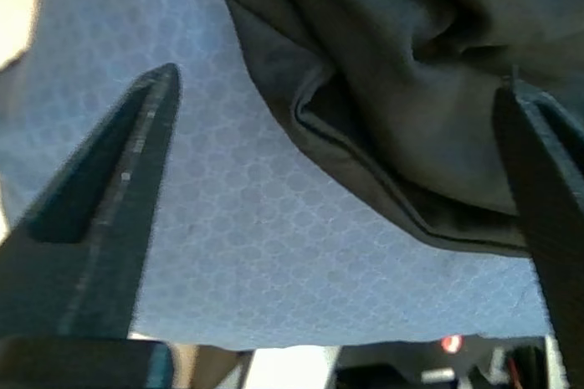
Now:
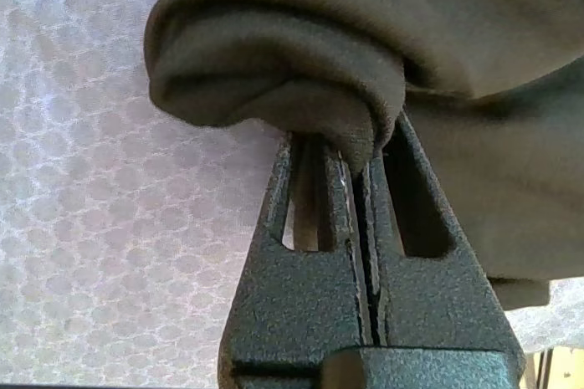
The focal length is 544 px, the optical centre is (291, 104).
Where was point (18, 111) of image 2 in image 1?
[175, 41]
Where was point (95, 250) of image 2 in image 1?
[223, 163]
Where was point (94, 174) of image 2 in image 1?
[229, 96]
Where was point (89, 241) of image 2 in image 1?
[218, 154]
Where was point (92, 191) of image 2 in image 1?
[226, 111]
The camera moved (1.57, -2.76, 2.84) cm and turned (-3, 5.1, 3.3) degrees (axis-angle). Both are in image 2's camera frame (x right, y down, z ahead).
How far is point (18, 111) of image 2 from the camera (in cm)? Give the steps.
Same point in image 1: (175, 41)
Lens distortion: small
Corrected for the turn = (175, 41) rotated by (3, -5.1, -3.3) degrees = (118, 19)
Parallax in x = 118 - 18 = 100 px
Pixels from centre = 118 - 291 = -173 px
Depth = (focal length × move right - pixels from centre × move ahead) / parallax = (544 × 1.57 - (-173) × 2.84) / 100 = (854.08 - (-491.32)) / 100 = 1345.4 / 100 = 13.5 cm
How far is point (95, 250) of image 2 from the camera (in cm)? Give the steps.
Same point in image 1: (223, 163)
Lens distortion: small
Corrected for the turn = (223, 163) rotated by (3, -5.1, -3.3) degrees = (176, 140)
Parallax in y = 140 - 250 = -110 px
Pixels from centre = 140 - 104 = 36 px
Depth = (focal length × move down - pixels from centre × move ahead) / parallax = (544 × (-2.76) - 36 × 2.84) / (-110) = (-1501.44 - 102.24) / (-110) = -1603.68 / (-110) = 14.6 cm
